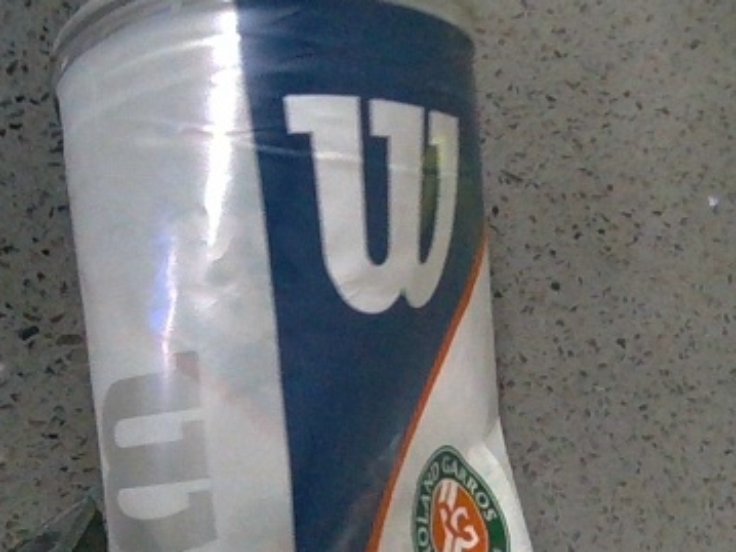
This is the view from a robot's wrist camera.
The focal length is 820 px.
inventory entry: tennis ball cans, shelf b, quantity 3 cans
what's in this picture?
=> a shiny plastic wilson tennis ball can with a roland garros logo, lying on a grey speckled surface.
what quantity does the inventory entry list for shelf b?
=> 3 cans
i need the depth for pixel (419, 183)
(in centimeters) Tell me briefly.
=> 12.0 cm, roughly.
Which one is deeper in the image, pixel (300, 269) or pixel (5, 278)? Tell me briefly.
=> I think pixel (5, 278).
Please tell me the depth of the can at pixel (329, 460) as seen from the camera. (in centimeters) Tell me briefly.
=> About 11.2 cm from the camera.
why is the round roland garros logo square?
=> it isn't square, it's round
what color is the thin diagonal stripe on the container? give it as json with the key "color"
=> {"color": "orange"}
